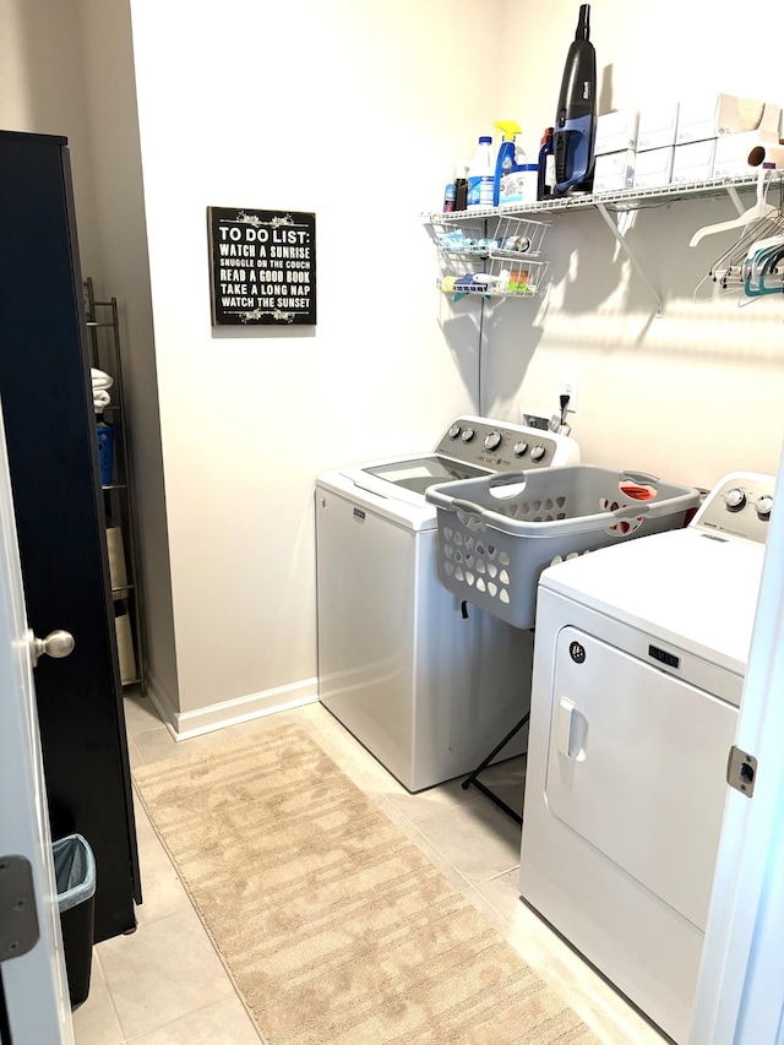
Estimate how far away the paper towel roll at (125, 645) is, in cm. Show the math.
Edge pixels: (121, 614), (129, 685)
True size ~ 26.8 cm
Apparent size = sqrt((129 - 121)**2 + (685 - 614)**2) = 71 px
Focal length ~ 770 px
Distance = focal length * true size / apparent size = 770 * 26.8 / 71 = 290.6 cm
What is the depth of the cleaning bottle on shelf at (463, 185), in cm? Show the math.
Edge pixels: (463, 159), (459, 210)
True size ~ 17.9 cm
Apparent size = sqrt((463 - 459)**2 + (210 - 159)**2) = 51 px
Distance = focal length * true size / apparent size = 770 * 17.9 / 51 = 270.3 cm
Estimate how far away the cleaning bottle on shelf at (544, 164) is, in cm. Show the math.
Edge pixels: (546, 128), (545, 199)
True size ~ 21.0 cm
Apparent size = sqrt((546 - 545)**2 + (199 - 128)**2) = 71 px
Distance = focal length * true size / apparent size = 770 * 21.0 / 71 = 227.7 cm
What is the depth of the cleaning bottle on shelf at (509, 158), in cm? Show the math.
Edge pixels: (499, 121), (497, 206)
True size ~ 27.8 cm
Apparent size = sqrt((499 - 497)**2 + (206 - 121)**2) = 85 px
Distance = focal length * true size / apparent size = 770 * 27.8 / 85 = 251.8 cm
